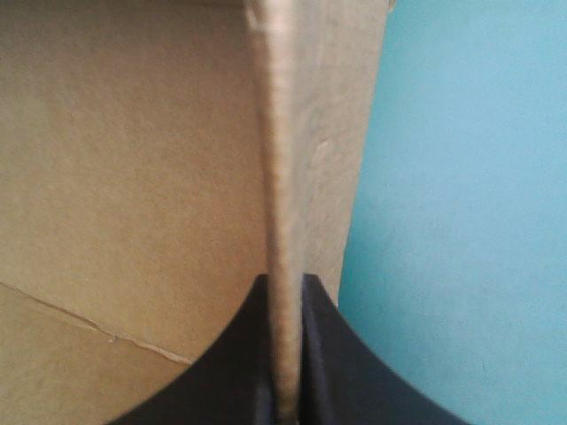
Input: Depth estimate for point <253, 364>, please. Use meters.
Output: 0.076 m.
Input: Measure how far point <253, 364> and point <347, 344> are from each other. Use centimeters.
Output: Around 1.9 cm.
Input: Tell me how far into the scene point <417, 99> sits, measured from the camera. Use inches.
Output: It's roughly 15.2 in from the lens.
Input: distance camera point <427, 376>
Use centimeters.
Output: Roughly 32.3 cm.
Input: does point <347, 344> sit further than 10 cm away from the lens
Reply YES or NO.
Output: NO
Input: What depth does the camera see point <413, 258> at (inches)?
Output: It's 13.7 in away.
